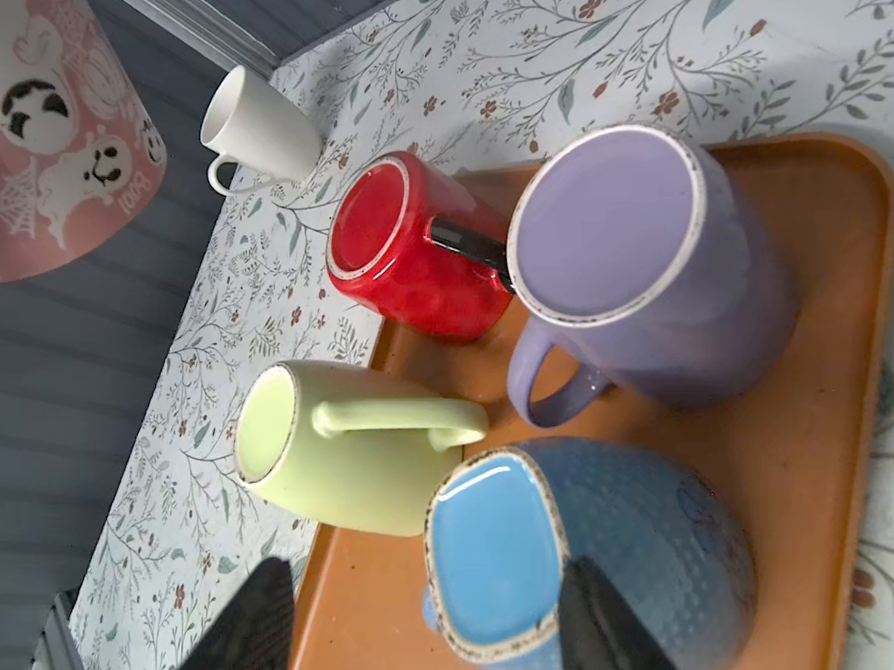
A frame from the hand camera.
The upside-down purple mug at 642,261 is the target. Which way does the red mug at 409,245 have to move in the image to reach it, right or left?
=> right
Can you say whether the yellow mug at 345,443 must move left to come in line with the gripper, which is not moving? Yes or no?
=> No
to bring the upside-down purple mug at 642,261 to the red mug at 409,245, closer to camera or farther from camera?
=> farther
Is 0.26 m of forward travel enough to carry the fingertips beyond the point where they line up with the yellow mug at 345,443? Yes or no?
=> Yes
